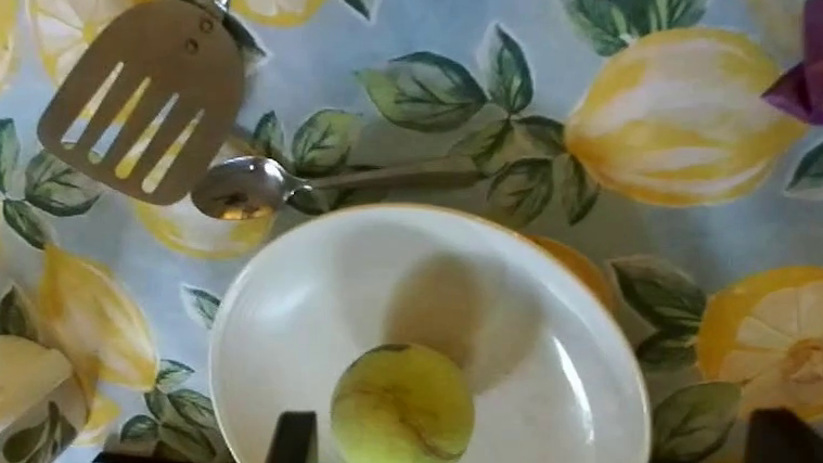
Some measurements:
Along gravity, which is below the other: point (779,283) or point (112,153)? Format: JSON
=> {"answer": "point (779,283)"}
